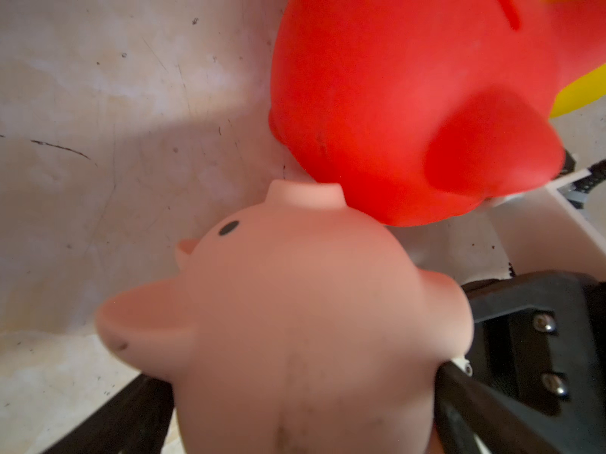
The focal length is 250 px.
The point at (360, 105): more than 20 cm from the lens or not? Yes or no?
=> No
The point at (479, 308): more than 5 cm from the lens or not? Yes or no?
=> Yes
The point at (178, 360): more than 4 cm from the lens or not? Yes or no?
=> Yes
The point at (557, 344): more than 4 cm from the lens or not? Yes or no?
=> Yes
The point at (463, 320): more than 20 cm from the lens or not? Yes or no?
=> No
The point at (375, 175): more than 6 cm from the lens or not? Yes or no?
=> Yes
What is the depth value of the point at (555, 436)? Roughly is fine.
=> Looks like 9 cm.
